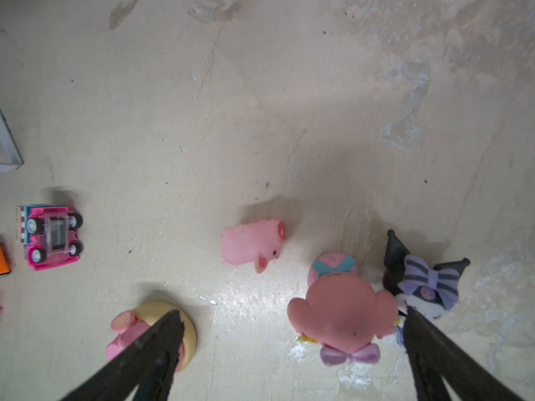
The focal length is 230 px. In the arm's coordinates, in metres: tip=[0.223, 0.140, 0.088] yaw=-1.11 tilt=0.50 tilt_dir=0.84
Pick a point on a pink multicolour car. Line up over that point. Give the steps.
Pink multicolour car: at (50, 236)
Going straight down, the gripper lands at: (299, 301)
Gap right in the image ≈ -0.211 m
Gap up in the image ≈ 0.020 m
Image right, in the arm's axes = (cos(yaw), sin(yaw)) = (cos(-1.11), sin(-1.11)) = (0.445, -0.896)
Image up, in the arm's axes = (-sin(yaw), cos(yaw)) = (0.896, 0.445)
Move = gap right · image right + gap up · image up = -0.211 · (0.445, -0.896) + 0.020 · (0.896, 0.445) = (-0.076, 0.198) m
Target = tip + move = (0.223, 0.140) + (-0.076, 0.198) = (0.147, 0.338) m
Length of the move = √((-0.076)² + 0.198²) = 0.212 m
Lined up before the move (within 0.02 m)? 0.212 ≥ 0.02, so no
